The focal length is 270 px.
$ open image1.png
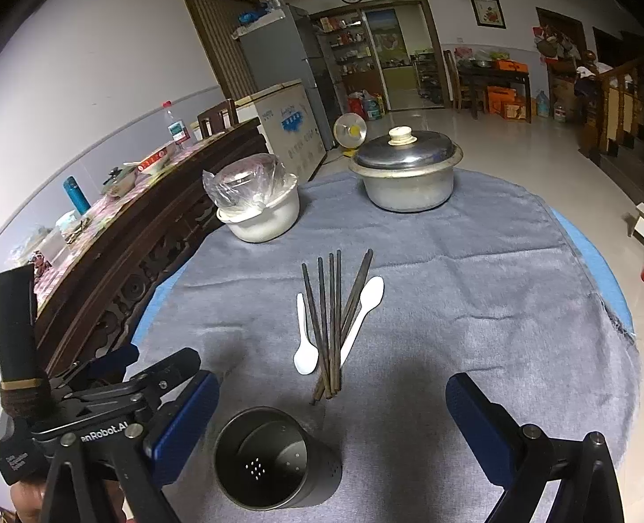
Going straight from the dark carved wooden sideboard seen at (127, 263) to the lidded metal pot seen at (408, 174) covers 578 millimetres.
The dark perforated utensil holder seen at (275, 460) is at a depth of 212 millimetres.
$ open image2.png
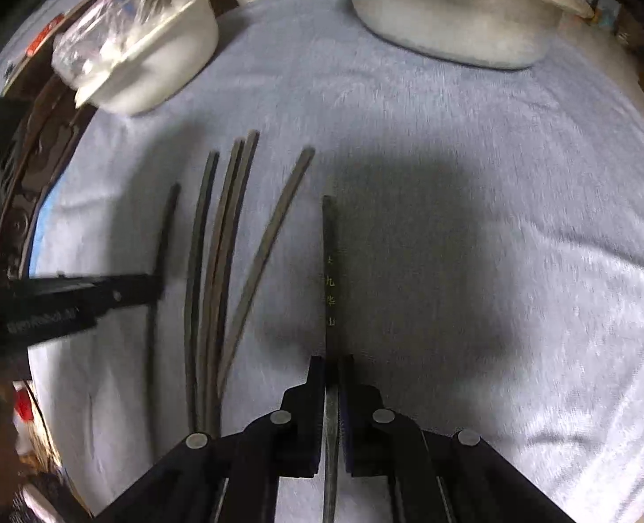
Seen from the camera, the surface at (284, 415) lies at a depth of 74 millimetres.
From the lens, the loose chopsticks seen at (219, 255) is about 152 millimetres away.
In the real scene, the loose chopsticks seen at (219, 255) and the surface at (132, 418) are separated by 151 millimetres, point to point.
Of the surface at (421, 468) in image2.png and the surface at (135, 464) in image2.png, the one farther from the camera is the surface at (135, 464) in image2.png.
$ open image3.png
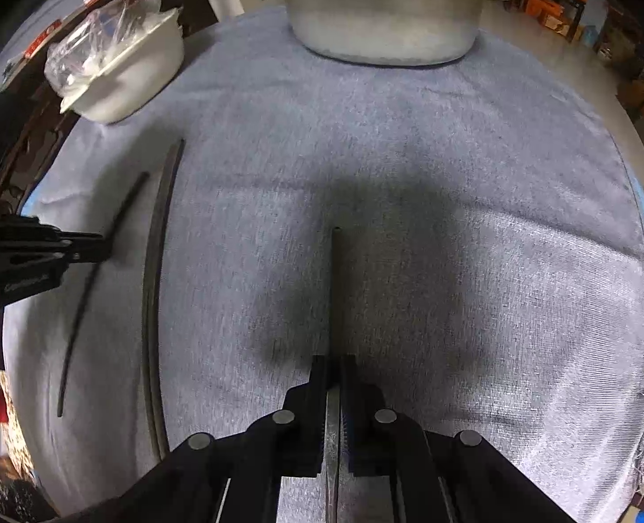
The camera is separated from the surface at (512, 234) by 131 millimetres.
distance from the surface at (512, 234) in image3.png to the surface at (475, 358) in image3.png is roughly 75 millimetres
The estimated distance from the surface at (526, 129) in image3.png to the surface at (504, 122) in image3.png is 22 millimetres.
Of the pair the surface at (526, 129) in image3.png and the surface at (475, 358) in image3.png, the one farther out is the surface at (526, 129) in image3.png.
